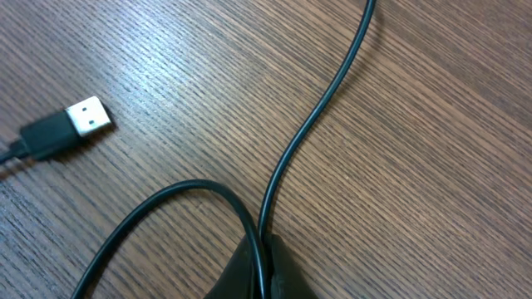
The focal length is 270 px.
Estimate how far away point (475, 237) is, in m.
0.103
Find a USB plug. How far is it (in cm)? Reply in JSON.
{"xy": [56, 133], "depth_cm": 9.9}
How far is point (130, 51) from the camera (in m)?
0.116
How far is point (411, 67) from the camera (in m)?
0.119
